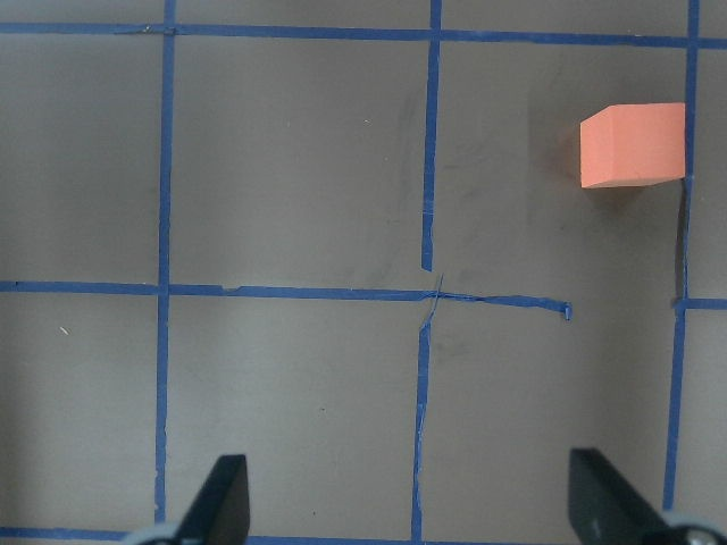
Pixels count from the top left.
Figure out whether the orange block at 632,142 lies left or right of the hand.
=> right
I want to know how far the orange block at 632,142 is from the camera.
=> 17 in
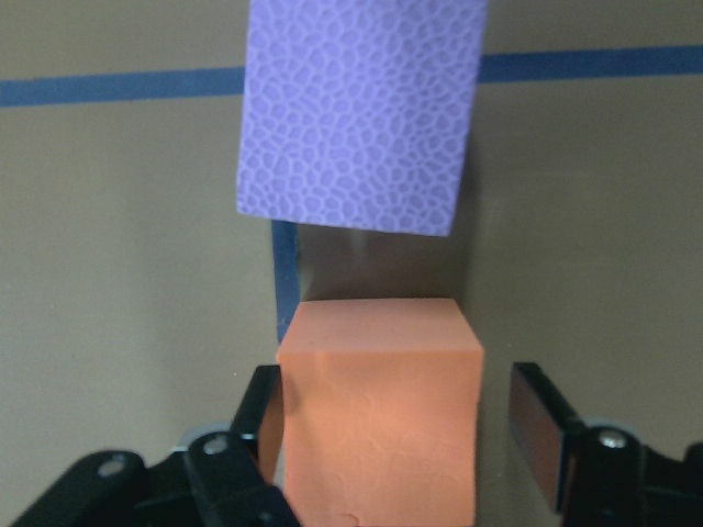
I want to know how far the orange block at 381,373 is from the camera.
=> 6 in
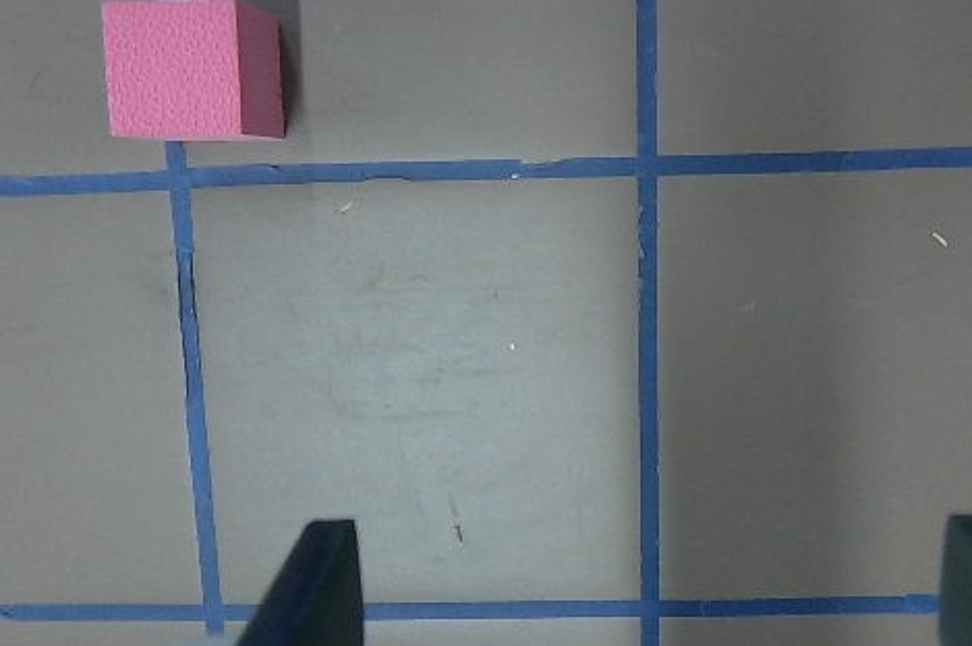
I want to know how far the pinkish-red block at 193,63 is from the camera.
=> 17 in
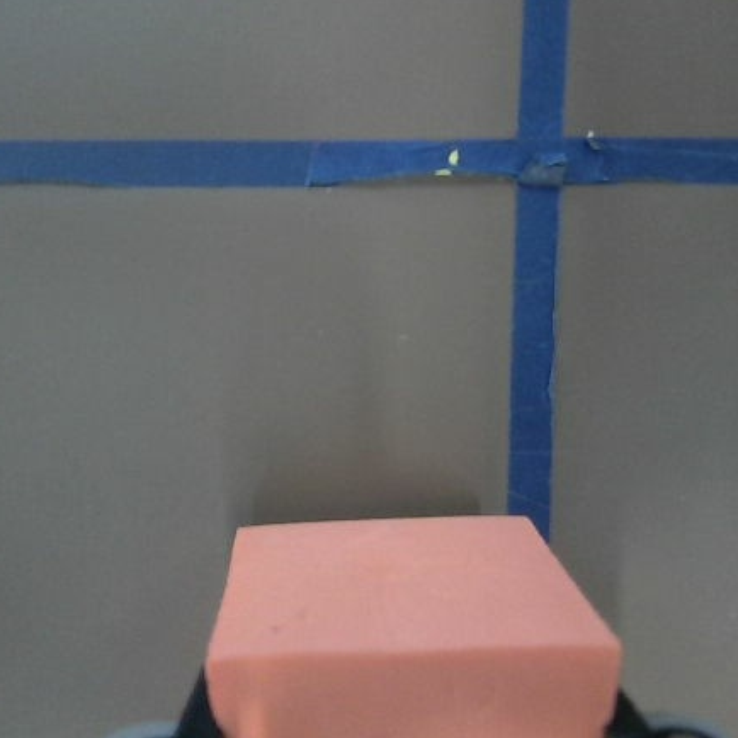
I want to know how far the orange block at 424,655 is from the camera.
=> 5 in
